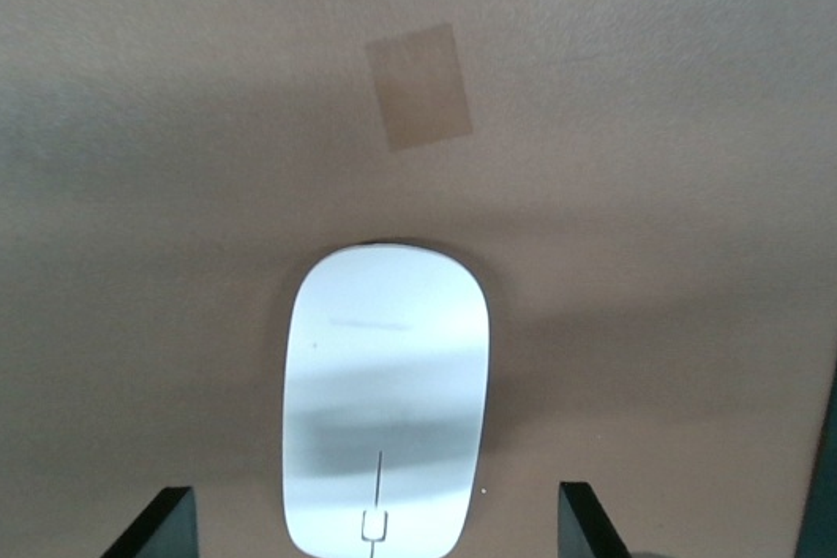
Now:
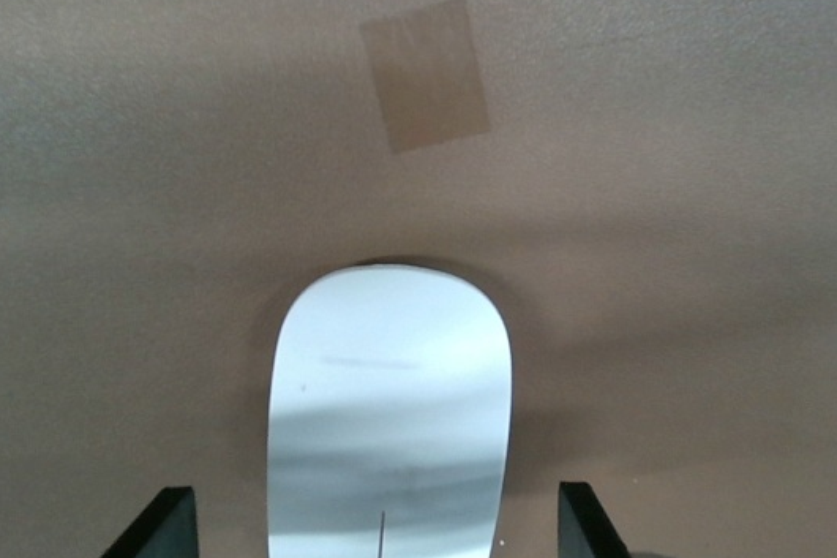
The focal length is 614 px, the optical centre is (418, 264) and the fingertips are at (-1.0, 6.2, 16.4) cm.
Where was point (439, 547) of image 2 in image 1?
[426, 490]
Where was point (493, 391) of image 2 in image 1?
[473, 354]
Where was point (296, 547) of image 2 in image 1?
[306, 488]
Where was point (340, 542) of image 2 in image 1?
[343, 484]
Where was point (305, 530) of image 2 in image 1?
[314, 474]
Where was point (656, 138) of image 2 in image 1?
[611, 140]
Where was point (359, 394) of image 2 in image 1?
[361, 352]
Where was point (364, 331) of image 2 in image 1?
[365, 299]
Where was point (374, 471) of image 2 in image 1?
[373, 422]
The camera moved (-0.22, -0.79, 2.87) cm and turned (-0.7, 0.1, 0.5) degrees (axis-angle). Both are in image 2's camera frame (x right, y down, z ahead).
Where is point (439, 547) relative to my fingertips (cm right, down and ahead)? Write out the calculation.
Match in image 1: (426, 490)
Lens distortion: small
Without the rotation = (426, 490) rotated by (0.7, -0.1, -0.5) degrees = (427, 481)
Disparity in y = 481 - 547 = -66 px
Pixels from centre = 481 - 264 = 217 px
Depth = (focal length * move down - pixels from centre * move ahead) / disparity = (614 * (-0.79) - 217 * 2.87) / (-66) = (-485.06 - 622.79) / (-66) = -1107.85 / (-66) = 16.8 cm
Right of the camera = (x - centre x) * depth / focal length = (439 - 418) * 16.8 / 614 = 0.6 cm
Down from the camera = (y - centre y) * depth / focal length = (547 - 264) * 16.8 / 614 = 7.7 cm
From the fingertips = (right, down, depth) - fingertips = (0.6, 7.7, 16.8) - (-1.0, 6.2, 16.4) = (1.6, 1.5, 0.4) cm
Between the fingers? maybe
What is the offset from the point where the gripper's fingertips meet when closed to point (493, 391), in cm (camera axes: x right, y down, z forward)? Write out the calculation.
Match in image 1: (473, 354)
Lens distortion: small
Without the rotation = (473, 354) rotated by (0.7, -0.1, -0.5) degrees = (473, 346)
Disparity in y = 346 - 391 = -45 px
Pixels from centre = 346 - 264 = 82 px
Depth = (focal length * move down - pixels from centre * move ahead) / disparity = (614 * (-0.79) - 82 * 2.87) / (-45) = (-485.06 - 235.34) / (-45) = -720.4 / (-45) = 16.0 cm
Right of the camera = (x - centre x) * depth / focal length = (493 - 418) * 16.0 / 614 = 2.0 cm
Down from the camera = (y - centre y) * depth / focal length = (391 - 264) * 16.0 / 614 = 3.3 cm
From the fingertips = (right, down, depth) - fingertips = (2.0, 3.3, 16.0) - (-1.0, 6.2, 16.4) = (3.0, -2.9, -0.4) cm
Between the fingers? no
